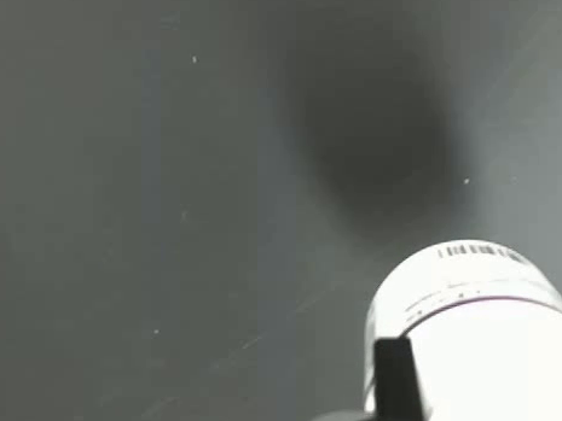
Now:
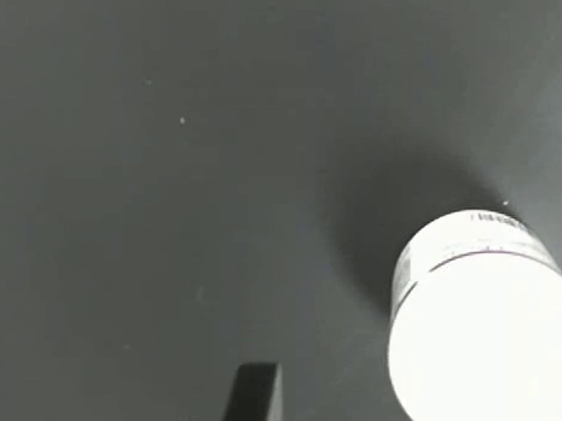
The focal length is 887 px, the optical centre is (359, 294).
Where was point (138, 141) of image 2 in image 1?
[158, 72]
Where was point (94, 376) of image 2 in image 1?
[88, 273]
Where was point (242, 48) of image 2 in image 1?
[262, 5]
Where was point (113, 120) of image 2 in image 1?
[139, 49]
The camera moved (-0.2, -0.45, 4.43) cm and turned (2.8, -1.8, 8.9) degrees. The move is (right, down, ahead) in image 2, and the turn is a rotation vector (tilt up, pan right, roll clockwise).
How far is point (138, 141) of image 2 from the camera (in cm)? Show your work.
Same point in image 1: (158, 72)
Lens distortion: small
With the camera's turn undone = (158, 72) rotated by (-2.8, 1.8, -8.9) degrees = (161, 150)
Disparity in x = 161 - 138 = 23 px
Pixels from centre = 161 - 359 = -198 px
Depth = (focal length × move right - pixels from centre × move ahead) / disparity = (887 × (-0.2) - (-198) × 4.43) / 23 = (-177.4 - (-877.14)) / 23 = 699.74 / 23 = 30.4 cm
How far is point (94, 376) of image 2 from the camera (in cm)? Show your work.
Same point in image 1: (88, 273)
Lens distortion: small
With the camera's turn undone = (88, 273) rotated by (-2.8, 1.8, -8.9) degrees = (121, 356)
Disparity in x = 121 - 94 = 27 px
Pixels from centre = 121 - 359 = -238 px
Depth = (focal length × move right - pixels from centre × move ahead) / disparity = (887 × (-0.2) - (-238) × 4.43) / 27 = (-177.4 - (-1054.34)) / 27 = 876.94 / 27 = 32.5 cm
